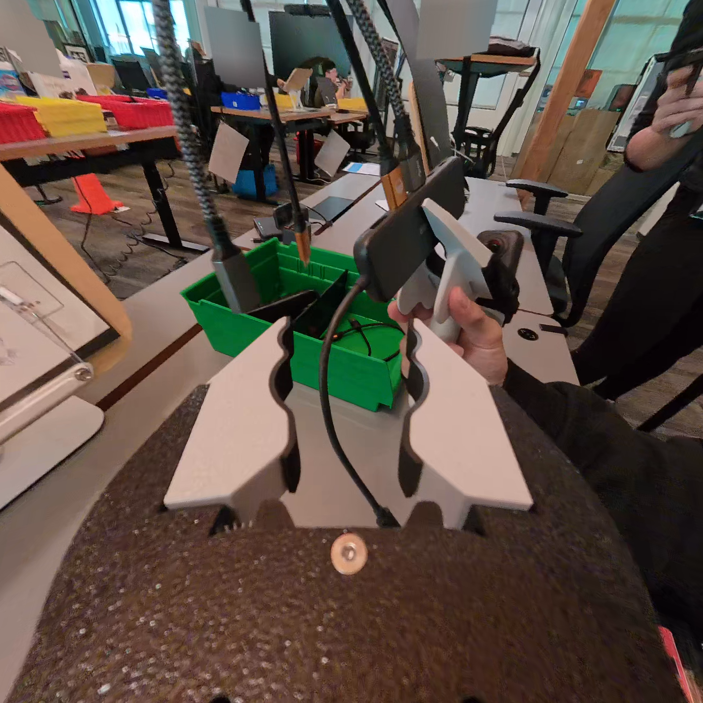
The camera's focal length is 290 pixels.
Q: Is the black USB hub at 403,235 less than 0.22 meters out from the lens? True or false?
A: true
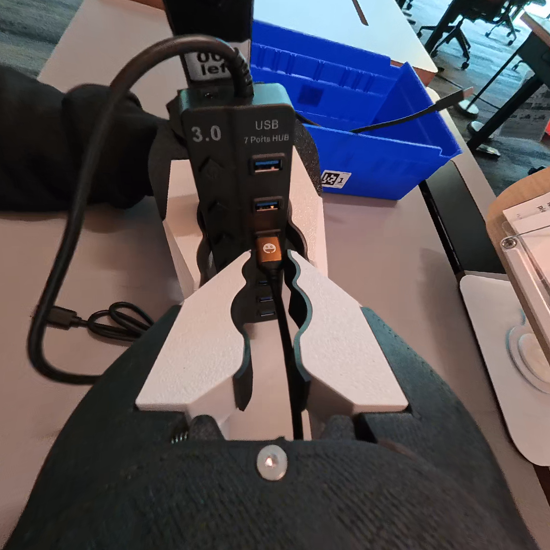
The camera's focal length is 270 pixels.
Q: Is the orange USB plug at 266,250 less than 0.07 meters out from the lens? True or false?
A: false
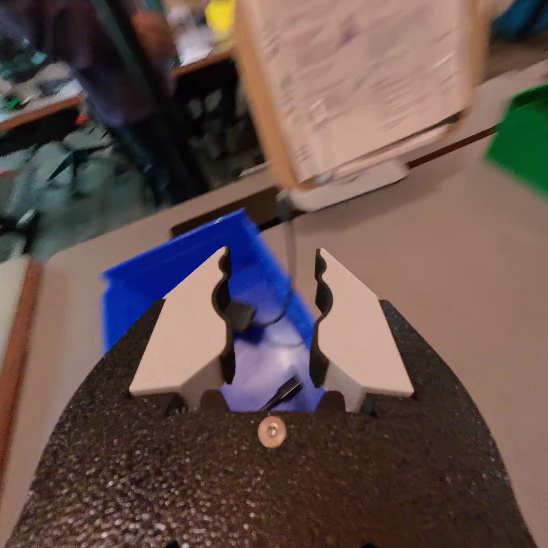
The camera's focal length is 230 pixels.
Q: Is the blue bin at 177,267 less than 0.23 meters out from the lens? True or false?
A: false
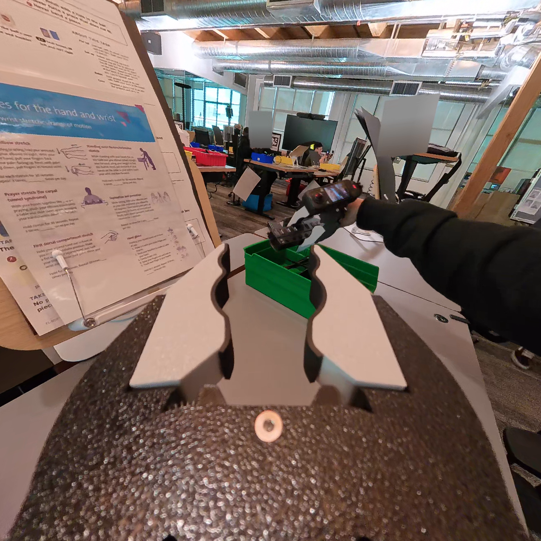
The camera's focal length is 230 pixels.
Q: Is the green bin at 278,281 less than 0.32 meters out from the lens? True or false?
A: false
